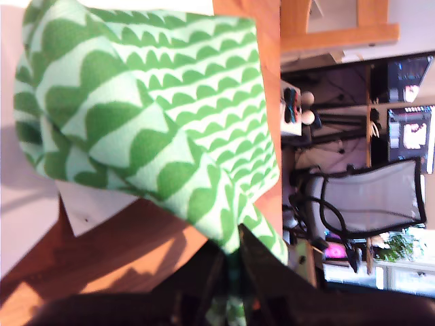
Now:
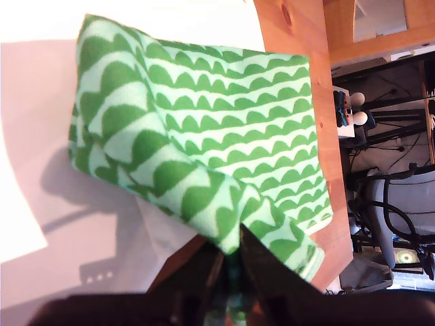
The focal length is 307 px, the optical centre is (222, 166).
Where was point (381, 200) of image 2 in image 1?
[318, 196]
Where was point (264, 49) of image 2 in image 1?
[210, 14]
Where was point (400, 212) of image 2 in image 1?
[334, 209]
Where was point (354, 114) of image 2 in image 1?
[303, 113]
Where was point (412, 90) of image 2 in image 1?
[357, 97]
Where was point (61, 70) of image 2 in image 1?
out of view
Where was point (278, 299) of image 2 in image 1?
on the gripper
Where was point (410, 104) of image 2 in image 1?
[354, 110]
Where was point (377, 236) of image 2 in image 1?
[311, 230]
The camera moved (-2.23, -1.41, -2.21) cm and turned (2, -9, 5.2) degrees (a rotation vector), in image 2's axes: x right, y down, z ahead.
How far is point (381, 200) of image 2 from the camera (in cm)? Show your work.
Match in image 1: (318, 196)
Lens distortion: small
Corrected for the turn = (318, 196) rotated by (-2, 9, -5.2) degrees = (378, 197)
Disparity in x = 378 - 381 = -3 px, too small to triangulate
Depth by eye: about 198.6 cm
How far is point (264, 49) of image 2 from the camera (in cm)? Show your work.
Match in image 1: (210, 14)
Lens distortion: small
Corrected for the turn = (210, 14) rotated by (-2, 9, -5.2) degrees = (245, 26)
Disparity in y = 26 - 49 = -23 px
Pixels from centre = 26 - 166 = -140 px
Depth = (focal length * move down - pixels from centre * move ahead) / disparity = (307 * (-1.41) - (-140) * (-2.21)) / (-23) = (-432.87 - 309.4) / (-23) = -742.27 / (-23) = 32.3 cm
